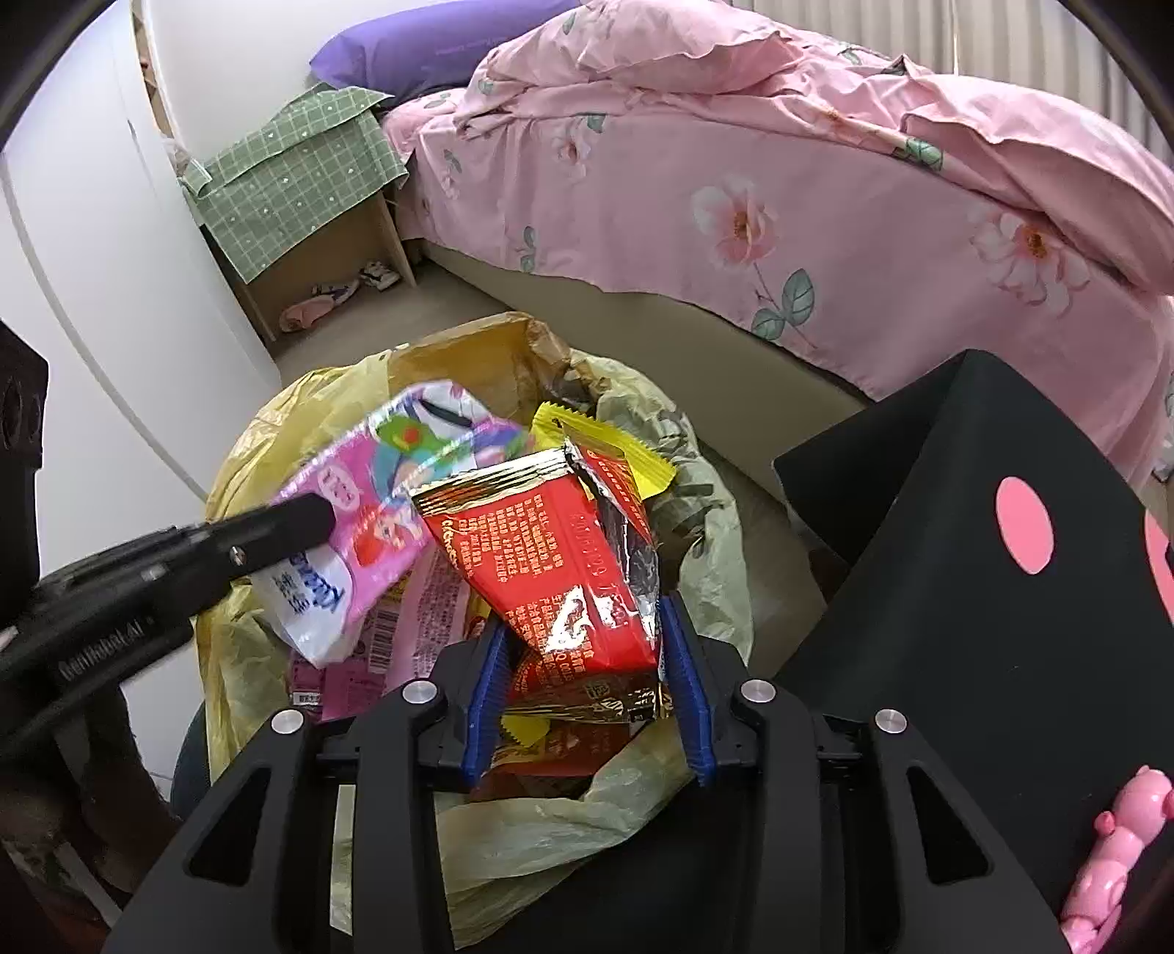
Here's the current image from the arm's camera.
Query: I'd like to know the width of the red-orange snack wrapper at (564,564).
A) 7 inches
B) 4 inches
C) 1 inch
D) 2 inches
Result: D) 2 inches
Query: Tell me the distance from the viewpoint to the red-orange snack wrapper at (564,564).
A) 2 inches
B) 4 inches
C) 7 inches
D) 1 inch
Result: B) 4 inches
